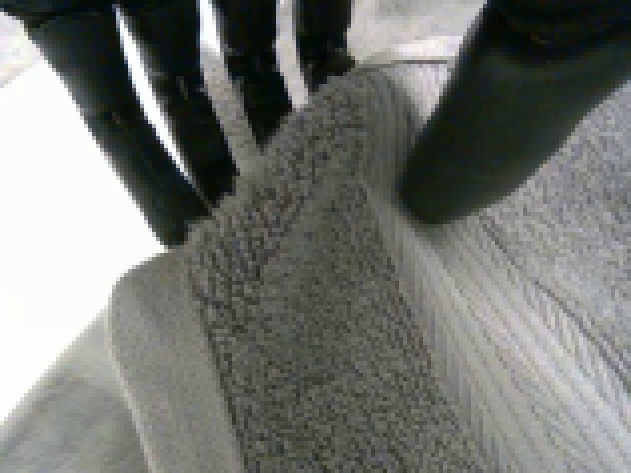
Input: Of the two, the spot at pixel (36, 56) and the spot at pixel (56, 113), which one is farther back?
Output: Of the spot at pixel (36, 56) and the spot at pixel (56, 113), the camera is farther from the spot at pixel (36, 56).
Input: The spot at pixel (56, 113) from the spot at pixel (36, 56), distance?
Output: The spot at pixel (56, 113) and the spot at pixel (36, 56) are 17.6cm apart.
